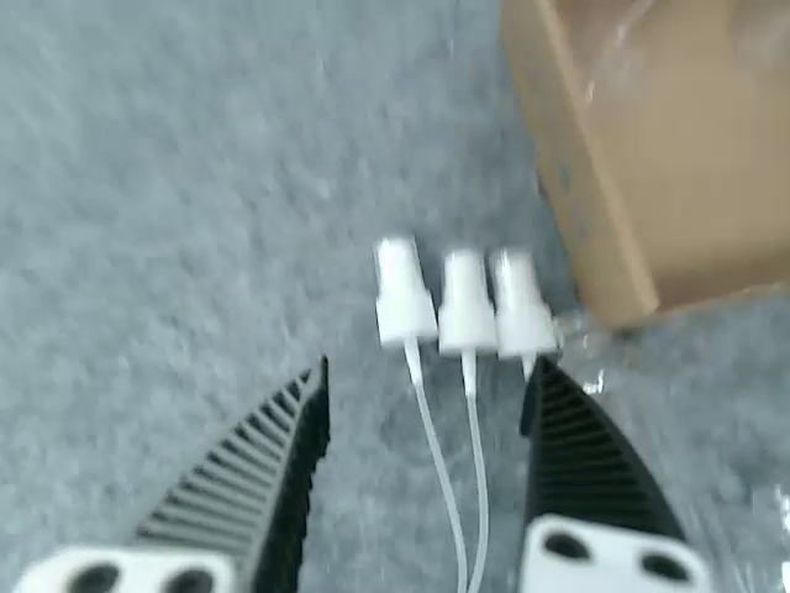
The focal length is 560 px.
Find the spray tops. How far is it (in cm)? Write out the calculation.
Position in the image: (467, 304)
Edge pixels: (467, 248), (467, 353)
Size in the image = 353 − 248 = 105 px
True size ≈ 3.9 cm
Depth = focal length × true size / size in the image = 560 × 3.9 / 105 = 20.8 cm
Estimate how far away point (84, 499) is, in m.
0.211
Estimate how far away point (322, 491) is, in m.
0.207
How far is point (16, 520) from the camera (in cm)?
21.1
